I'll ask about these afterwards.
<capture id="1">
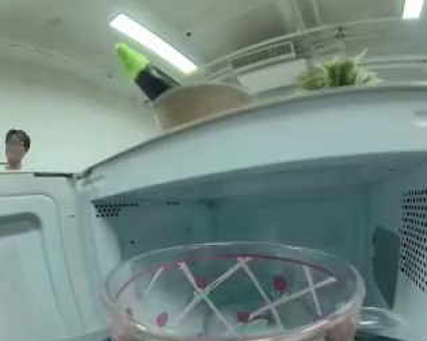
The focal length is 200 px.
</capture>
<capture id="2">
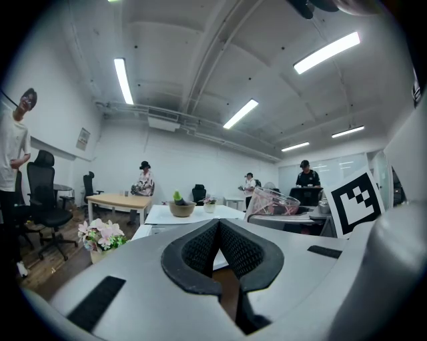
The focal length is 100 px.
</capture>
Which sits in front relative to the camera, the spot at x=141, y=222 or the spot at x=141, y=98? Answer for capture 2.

The spot at x=141, y=222.

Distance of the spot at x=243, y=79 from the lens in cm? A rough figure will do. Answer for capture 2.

197 cm.

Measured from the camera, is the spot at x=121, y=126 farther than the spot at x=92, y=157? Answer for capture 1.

Yes.

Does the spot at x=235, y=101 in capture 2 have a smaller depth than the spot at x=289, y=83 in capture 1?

Yes.

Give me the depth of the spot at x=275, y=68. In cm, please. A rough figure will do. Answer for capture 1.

290 cm.

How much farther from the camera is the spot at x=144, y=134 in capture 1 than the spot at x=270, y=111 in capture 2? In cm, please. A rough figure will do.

102 cm.

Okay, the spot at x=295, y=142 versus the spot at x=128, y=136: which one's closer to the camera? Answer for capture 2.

The spot at x=128, y=136.

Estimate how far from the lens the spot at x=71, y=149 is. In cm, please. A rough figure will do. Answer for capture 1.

282 cm.

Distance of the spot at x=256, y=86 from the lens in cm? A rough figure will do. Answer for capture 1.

339 cm.

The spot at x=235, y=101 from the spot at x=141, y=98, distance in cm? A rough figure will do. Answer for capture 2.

294 cm.

